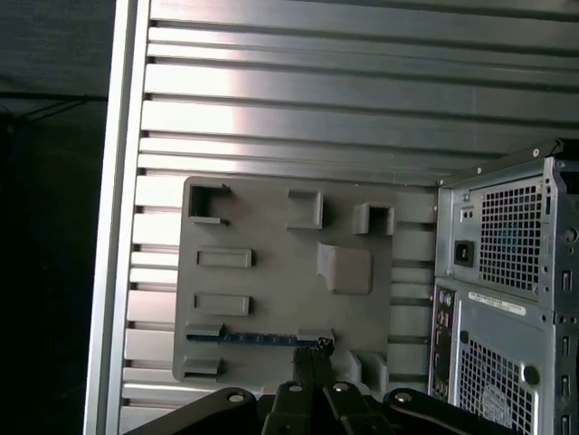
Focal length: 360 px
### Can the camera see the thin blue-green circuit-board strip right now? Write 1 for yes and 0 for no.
1

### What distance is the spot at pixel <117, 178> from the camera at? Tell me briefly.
Close to 371 millimetres.

